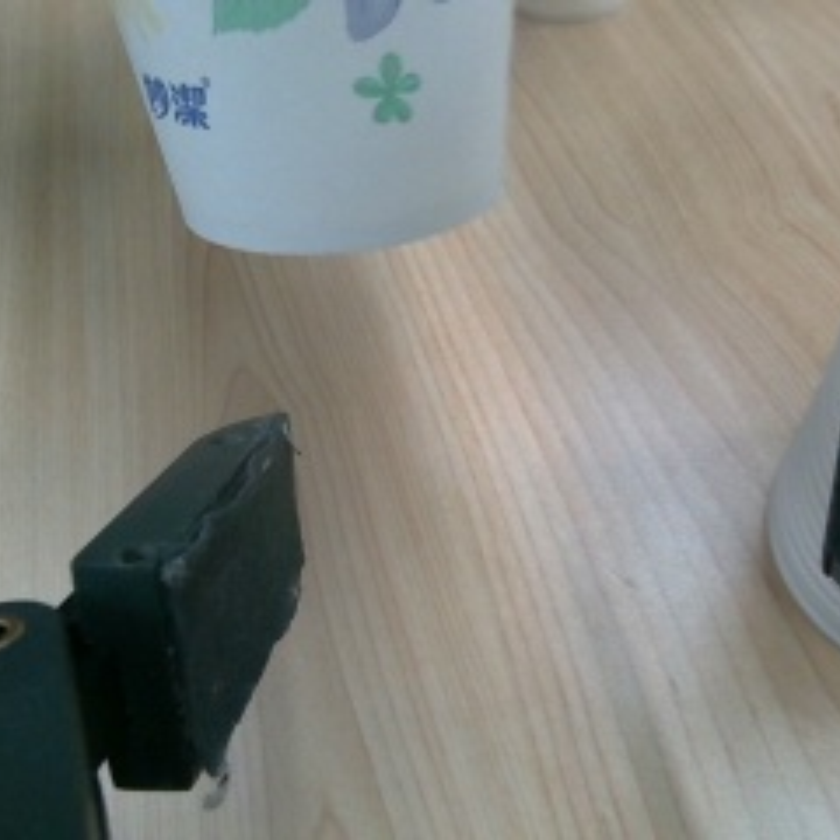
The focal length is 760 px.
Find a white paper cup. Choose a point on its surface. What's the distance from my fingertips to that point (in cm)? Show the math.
Where the fingertips would meet: at (562, 463), depth ≈ 11.2 cm
White paper cup: at (327, 103), depth ≈ 9.4 cm
Forward = object depth − fingertip depth = 9.4 − 11.2 = -1.8 cm
Right of the fingertips ≈ -3.1 cm
Down from the fingertips ≈ -4.6 cm
Total distance = √(forward² + right² + down²) = √((-1.8)² + (-3.1)² + (-4.6)²) = 5.8 cm
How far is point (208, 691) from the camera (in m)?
0.071
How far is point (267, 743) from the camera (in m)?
0.171
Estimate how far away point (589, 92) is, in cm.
28.8
